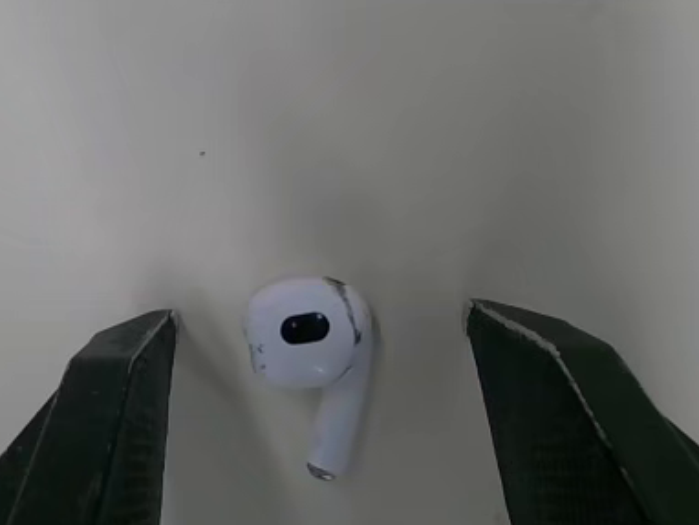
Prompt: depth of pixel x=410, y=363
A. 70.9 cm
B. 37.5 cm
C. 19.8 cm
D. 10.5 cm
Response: D.

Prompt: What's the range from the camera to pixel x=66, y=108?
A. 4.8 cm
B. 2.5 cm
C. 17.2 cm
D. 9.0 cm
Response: D.

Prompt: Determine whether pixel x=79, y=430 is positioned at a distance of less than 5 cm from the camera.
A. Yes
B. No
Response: B.

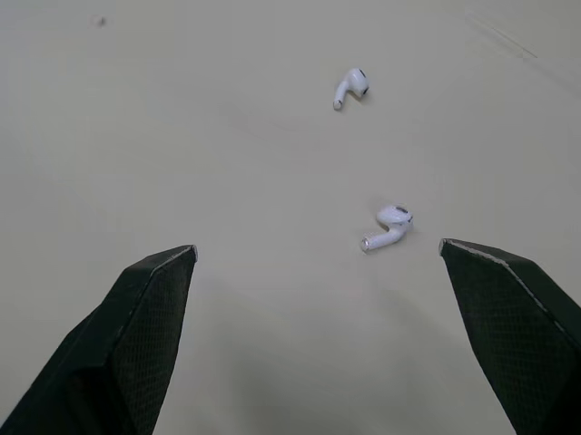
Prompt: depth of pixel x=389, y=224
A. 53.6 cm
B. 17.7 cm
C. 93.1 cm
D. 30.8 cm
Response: B.

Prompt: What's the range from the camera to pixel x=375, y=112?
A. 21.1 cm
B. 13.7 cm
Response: A.

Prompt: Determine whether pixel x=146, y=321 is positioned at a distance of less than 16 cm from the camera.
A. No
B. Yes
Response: B.

